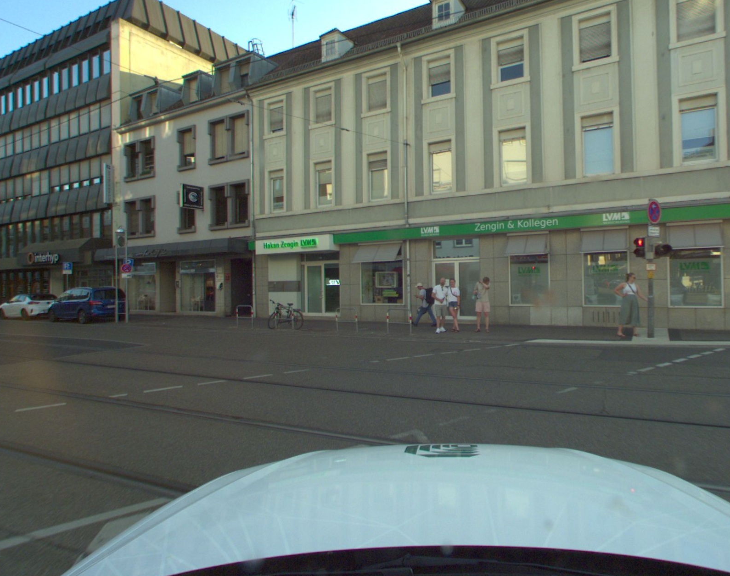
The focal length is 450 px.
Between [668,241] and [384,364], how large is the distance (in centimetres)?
975

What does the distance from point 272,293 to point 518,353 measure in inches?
579

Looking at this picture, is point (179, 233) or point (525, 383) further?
point (179, 233)

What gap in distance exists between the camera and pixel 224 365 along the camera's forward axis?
978 cm

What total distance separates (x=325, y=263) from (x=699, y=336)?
16369mm

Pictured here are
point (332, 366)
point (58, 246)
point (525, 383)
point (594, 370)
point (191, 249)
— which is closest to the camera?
point (525, 383)

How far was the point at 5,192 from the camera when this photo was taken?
38.7 m

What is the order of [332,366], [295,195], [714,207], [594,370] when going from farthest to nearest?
[295,195] → [714,207] → [332,366] → [594,370]

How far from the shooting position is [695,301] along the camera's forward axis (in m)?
12.0

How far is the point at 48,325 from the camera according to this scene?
83.3 ft

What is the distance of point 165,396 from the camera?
713cm

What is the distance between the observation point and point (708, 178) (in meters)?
11.7

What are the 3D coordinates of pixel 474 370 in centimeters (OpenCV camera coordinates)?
(203, 149, 800)

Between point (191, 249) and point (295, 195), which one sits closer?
point (295, 195)

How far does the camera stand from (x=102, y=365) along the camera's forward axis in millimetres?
10459

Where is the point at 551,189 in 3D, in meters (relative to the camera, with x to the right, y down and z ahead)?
(6.44, -3.36, 14.42)

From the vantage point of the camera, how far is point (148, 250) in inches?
1010

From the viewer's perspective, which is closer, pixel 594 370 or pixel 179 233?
pixel 594 370

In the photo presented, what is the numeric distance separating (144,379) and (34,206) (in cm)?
3396

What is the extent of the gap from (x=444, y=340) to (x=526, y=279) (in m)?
4.41

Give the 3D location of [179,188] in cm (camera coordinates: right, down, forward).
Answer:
(-990, -545, 2628)

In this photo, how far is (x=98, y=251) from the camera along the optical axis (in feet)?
97.8

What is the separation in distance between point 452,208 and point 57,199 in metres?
29.6
